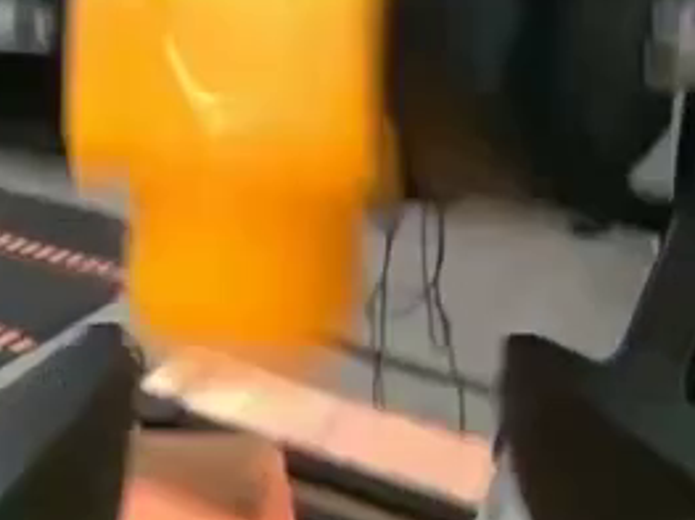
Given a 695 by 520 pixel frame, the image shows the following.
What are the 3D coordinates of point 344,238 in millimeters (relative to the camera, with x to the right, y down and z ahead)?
(-1, -2, 90)

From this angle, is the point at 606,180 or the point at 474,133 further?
the point at 606,180

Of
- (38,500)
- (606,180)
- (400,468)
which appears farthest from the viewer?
(400,468)

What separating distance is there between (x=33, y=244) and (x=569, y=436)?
3169mm

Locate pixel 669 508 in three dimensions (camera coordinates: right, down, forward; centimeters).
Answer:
(2.7, 2.1, 7.7)

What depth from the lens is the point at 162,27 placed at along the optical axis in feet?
0.271

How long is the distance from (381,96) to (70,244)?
314.8 centimetres

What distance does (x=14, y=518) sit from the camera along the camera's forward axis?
0.061 meters

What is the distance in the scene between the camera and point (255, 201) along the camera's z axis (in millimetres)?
87

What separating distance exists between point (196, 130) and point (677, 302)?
44.6cm

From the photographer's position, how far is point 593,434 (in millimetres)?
88

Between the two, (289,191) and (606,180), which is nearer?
(289,191)

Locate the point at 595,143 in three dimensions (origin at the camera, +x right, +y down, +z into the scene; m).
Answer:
(0.038, -0.018, 0.137)

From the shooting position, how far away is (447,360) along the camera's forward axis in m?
2.522

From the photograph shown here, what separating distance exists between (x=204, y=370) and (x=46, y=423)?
0.701m

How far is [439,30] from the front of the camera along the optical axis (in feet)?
0.294

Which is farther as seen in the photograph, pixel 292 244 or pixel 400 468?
pixel 400 468

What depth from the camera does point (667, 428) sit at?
8.3 cm

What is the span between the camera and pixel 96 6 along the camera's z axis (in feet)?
0.270

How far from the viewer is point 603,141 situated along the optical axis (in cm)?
13.9

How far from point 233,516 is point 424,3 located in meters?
0.552

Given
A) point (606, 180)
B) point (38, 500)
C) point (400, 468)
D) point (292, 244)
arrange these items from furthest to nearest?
1. point (400, 468)
2. point (606, 180)
3. point (292, 244)
4. point (38, 500)

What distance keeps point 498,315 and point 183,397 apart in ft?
7.114
